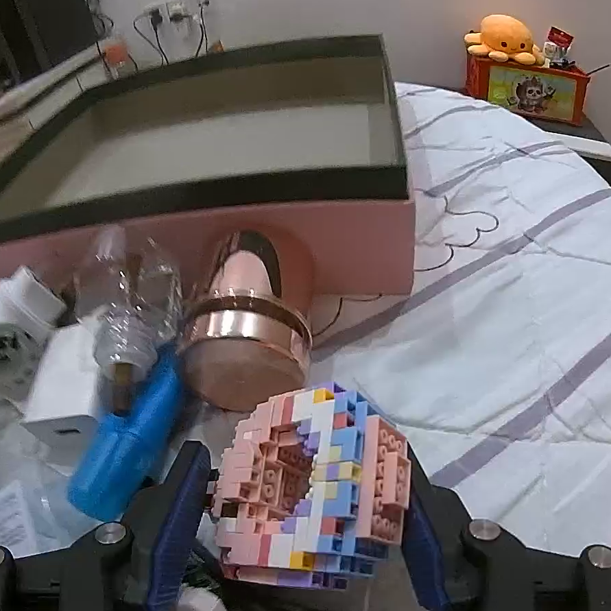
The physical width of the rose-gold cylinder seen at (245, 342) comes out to 0.04 m.
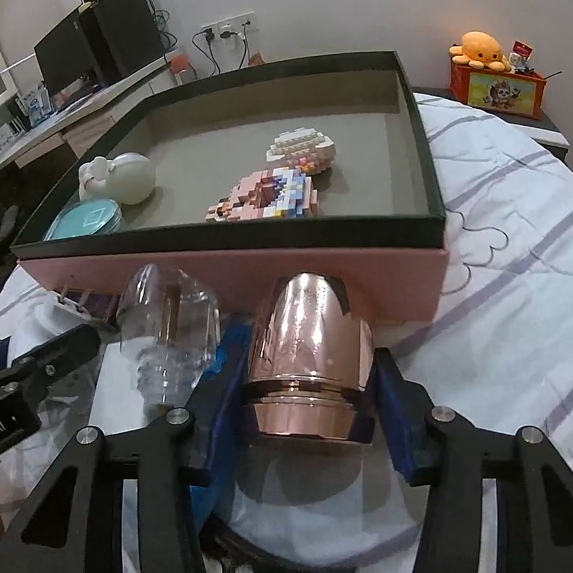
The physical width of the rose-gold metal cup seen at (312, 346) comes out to 0.04 m.
